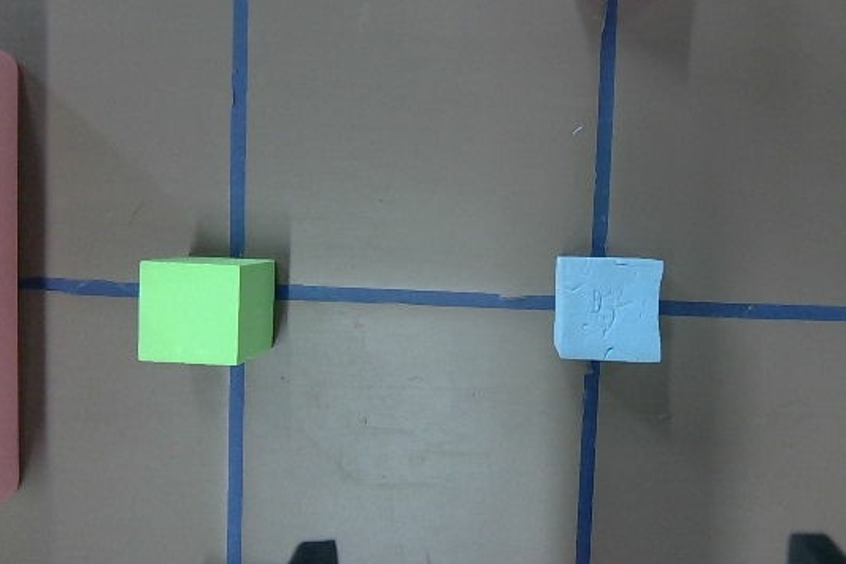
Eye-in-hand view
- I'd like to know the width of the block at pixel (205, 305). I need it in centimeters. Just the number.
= 7.8
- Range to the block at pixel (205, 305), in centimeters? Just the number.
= 43.6
